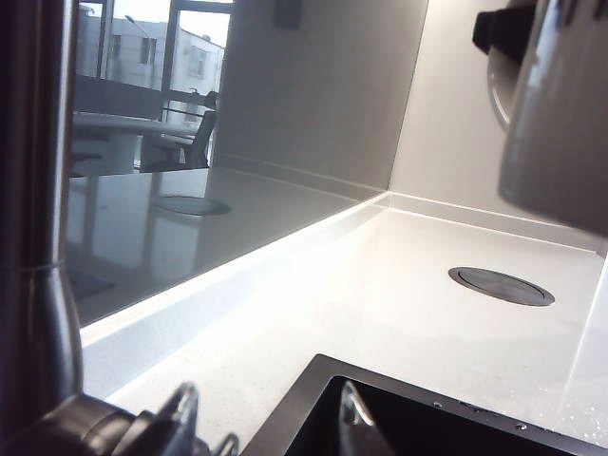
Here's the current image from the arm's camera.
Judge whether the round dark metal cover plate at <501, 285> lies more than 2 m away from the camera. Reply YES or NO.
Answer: NO
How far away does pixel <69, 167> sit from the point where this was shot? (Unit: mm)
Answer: about 154 mm
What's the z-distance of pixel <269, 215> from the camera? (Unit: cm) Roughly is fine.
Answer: about 59 cm
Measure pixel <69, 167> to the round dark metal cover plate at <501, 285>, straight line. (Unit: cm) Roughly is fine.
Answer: about 75 cm
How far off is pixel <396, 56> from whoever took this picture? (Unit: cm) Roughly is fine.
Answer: about 108 cm
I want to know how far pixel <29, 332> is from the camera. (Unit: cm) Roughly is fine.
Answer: about 15 cm
